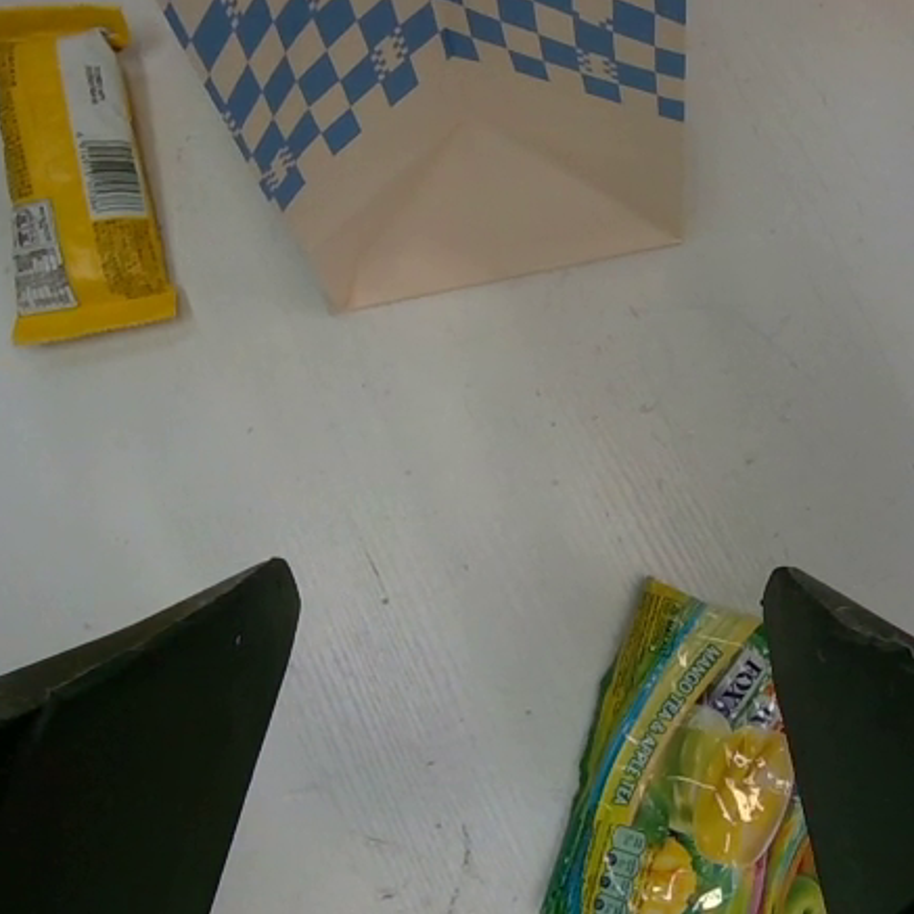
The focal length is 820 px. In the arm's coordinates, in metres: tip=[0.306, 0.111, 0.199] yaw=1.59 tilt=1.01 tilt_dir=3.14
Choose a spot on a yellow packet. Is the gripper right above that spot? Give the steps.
Yellow packet: pixel (90, 272)
Spot straight below the gripper: (534, 593)
Error right in the image: about -0.180 m
Error up in the image: about 0.126 m
Image right, in the arm's axes = (cos(yaw), sin(yaw)) = (cos(1.59), sin(1.59)) = (-0.019, 1.000)
Image up, in the arm's axes = (-sin(yaw), cos(yaw)) = (-1.000, -0.019)
Move = error right * image right + error up * image up = -0.180 * (-0.019, 1.000) + 0.126 * (-1.000, -0.019) = (-0.123, -0.182) m
Target = tip + move = (0.306, 0.111) + (-0.123, -0.182) = (0.183, -0.071) m
Distance to move = sqrt((-0.123)^2 + (-0.182)^2) = 0.220 m
Lined up (within 0.02 m)? 0.220 >= 0.02, so no
